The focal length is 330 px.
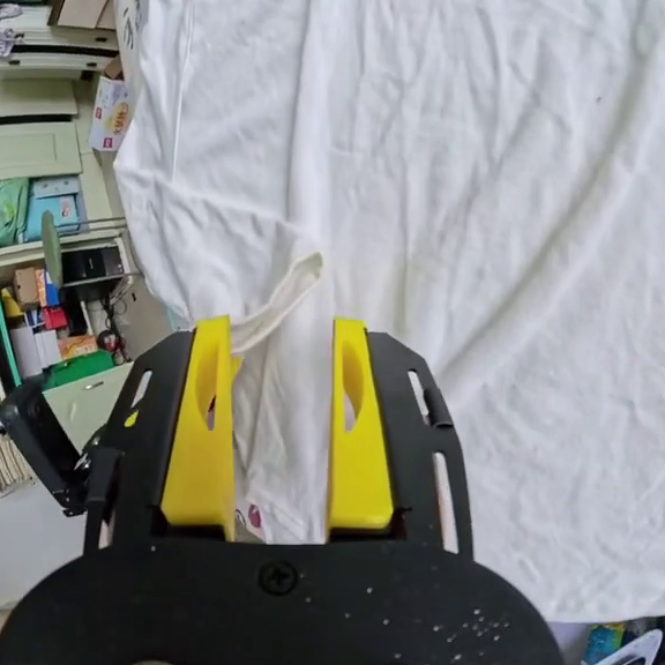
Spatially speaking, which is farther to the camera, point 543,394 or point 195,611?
point 543,394

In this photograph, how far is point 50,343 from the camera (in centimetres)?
138.4

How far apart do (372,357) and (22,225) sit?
2017 millimetres

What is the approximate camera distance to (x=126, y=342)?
1.845 metres

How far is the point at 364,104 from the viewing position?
0.168 meters

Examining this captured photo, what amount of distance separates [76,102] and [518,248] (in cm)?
244.2

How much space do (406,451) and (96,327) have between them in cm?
227.3

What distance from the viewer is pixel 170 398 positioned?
0.079 m

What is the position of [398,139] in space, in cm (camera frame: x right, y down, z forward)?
(4.0, -10.8, 16.6)

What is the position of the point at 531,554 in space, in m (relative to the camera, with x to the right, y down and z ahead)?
(0.144, 0.151, 0.174)

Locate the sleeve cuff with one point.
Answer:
(288, 288)

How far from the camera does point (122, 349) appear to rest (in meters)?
1.886

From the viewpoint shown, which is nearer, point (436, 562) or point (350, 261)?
point (436, 562)

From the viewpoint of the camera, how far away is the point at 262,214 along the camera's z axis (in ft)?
0.759

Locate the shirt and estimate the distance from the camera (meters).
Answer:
(514,169), 0.138 meters

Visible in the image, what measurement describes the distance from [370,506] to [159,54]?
0.459 meters

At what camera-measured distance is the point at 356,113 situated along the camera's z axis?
0.568ft

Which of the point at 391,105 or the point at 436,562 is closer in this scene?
the point at 436,562

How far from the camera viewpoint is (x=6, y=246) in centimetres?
110.9
